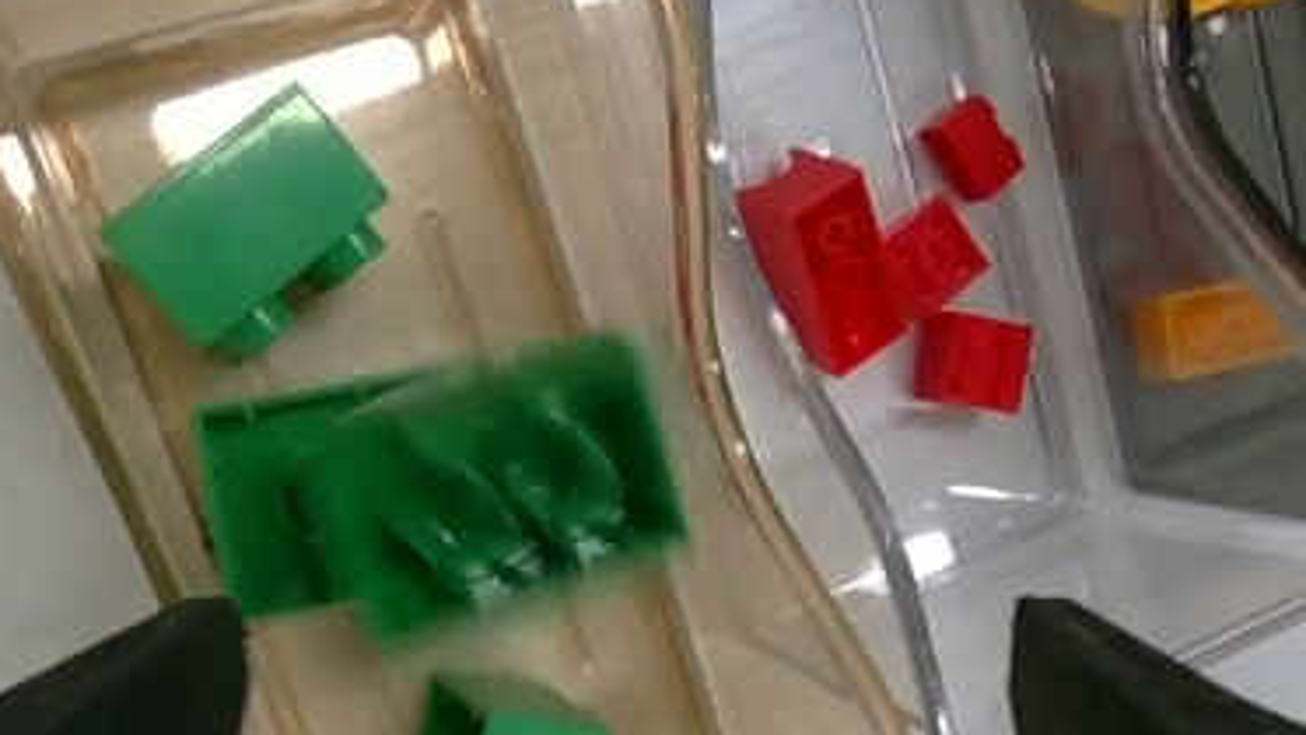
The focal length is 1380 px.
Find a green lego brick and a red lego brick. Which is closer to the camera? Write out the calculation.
Green lego brick: pixel (267, 211), depth ≈ 17.3 cm
Red lego brick: pixel (814, 229), depth ≈ 21.8 cm
Compare the depths: 17.3 < 21.8
Closer: green lego brick
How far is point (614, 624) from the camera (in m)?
0.228
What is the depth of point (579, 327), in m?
0.223
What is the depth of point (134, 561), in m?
0.202
